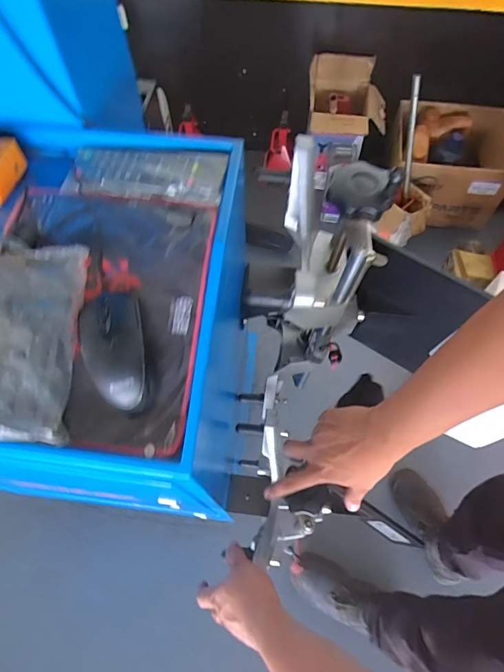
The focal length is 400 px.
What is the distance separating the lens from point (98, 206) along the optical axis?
1.364ft

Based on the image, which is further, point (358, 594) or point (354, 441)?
point (358, 594)

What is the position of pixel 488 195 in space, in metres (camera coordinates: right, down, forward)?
(0.858, -0.508, 1.465)

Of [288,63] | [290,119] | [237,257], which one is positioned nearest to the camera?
[237,257]

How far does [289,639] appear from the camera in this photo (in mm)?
374

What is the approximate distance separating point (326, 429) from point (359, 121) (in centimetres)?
124.7

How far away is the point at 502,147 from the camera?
4.614ft

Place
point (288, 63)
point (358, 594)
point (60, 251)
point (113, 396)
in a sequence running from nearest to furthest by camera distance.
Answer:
1. point (113, 396)
2. point (60, 251)
3. point (358, 594)
4. point (288, 63)

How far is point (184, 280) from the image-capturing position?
391 mm

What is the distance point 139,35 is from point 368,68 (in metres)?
0.836

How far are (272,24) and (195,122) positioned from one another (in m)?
0.418

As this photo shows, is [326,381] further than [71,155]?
Yes

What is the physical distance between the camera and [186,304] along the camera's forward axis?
0.382 meters

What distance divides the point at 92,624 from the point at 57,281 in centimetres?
110.0

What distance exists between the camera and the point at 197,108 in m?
1.677

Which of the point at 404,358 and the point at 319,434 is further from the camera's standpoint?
the point at 404,358

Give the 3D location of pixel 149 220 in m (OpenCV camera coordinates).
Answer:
(-0.106, -0.119, 0.418)

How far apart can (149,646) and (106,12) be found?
1320 mm

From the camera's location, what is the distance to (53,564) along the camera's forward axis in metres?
1.131

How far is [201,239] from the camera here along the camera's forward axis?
0.402 meters

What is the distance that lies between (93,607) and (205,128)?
1.715m

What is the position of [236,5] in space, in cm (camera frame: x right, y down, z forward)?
(-5.2, -111.9, 136.8)

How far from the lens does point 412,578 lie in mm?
1048
